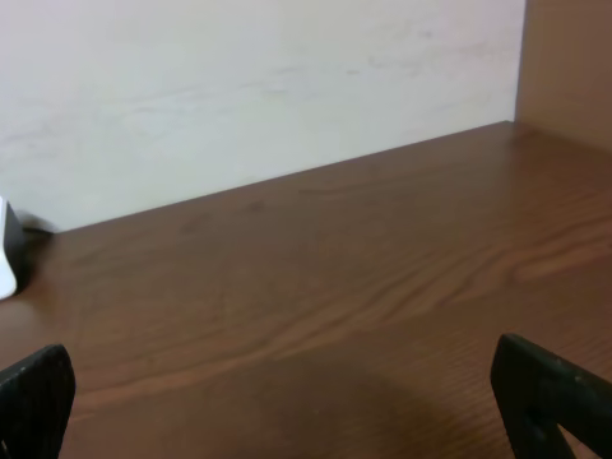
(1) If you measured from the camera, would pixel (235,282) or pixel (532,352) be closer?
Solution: pixel (532,352)
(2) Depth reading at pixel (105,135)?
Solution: roughly 20.1 inches
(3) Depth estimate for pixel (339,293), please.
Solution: roughly 14.7 inches
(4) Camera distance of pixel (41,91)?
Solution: roughly 18.4 inches
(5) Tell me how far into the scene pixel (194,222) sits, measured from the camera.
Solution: roughly 20.6 inches
